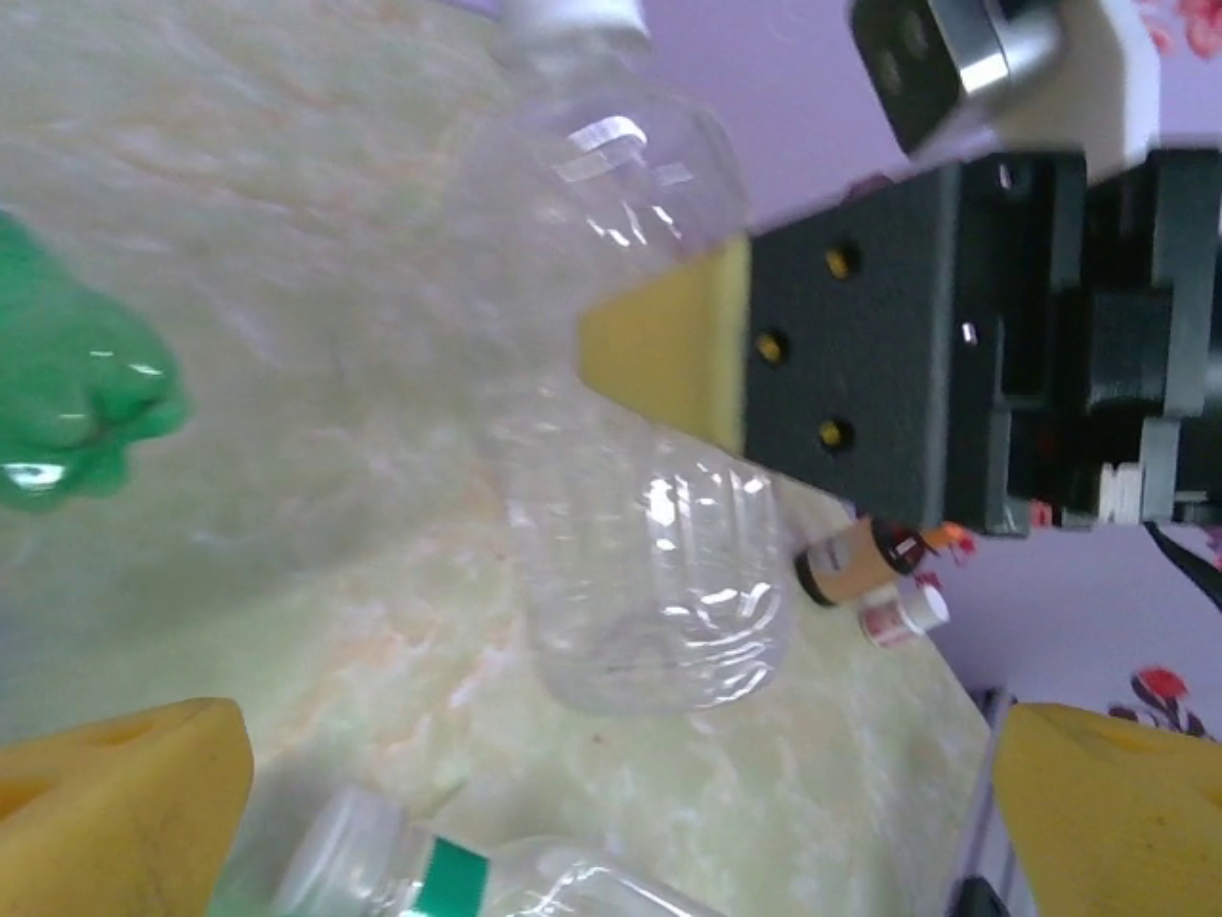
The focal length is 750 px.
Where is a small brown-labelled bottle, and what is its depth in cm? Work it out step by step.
Position in the image: (863, 558)
Edge pixels: (846, 530), (874, 587)
Size in the image = sqrt((874 - 846)^2 + (587 - 530)^2) = 64 px
Real size: about 3.9 cm
Distance from the camera = focal length * real size / size in the image = 750 * 3.9 / 64 = 45.7 cm
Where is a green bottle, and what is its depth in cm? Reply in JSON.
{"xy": [86, 371], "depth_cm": 19.6}
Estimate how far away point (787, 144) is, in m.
0.626
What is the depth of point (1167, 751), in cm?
7.4
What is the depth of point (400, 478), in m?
0.323
